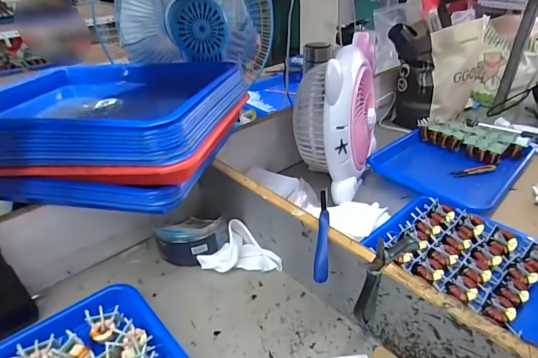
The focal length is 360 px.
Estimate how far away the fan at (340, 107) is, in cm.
67.4
